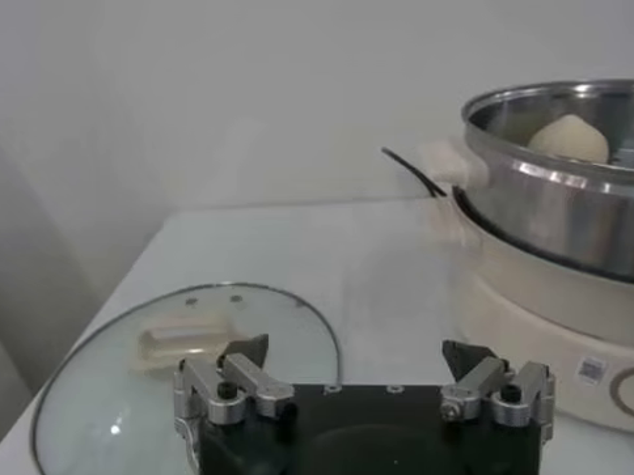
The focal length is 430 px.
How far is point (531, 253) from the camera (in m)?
0.290
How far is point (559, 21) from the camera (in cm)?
59.4
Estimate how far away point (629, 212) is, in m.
0.240
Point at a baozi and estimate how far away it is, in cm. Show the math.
Location: (577, 138)
Edge pixels: (537, 131), (606, 142)
Size in the image = sqrt((606 - 537)^2 + (142 - 131)^2) = 70 px
True size ≈ 6.4 cm
Depth = focal length * true size / size in the image = 430 * 6.4 / 70 = 39.3 cm
